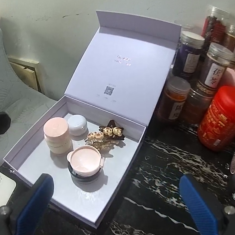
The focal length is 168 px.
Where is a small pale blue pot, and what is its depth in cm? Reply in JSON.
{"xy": [77, 124], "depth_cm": 37.4}
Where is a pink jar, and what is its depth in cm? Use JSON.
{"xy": [57, 134], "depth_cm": 29.7}
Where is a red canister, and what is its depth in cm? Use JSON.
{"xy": [223, 122], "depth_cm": 31.8}
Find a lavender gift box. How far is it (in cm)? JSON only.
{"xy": [114, 192], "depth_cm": 27.5}
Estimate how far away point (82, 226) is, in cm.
27.0
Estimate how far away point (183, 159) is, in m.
0.375
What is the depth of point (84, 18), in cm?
51.9
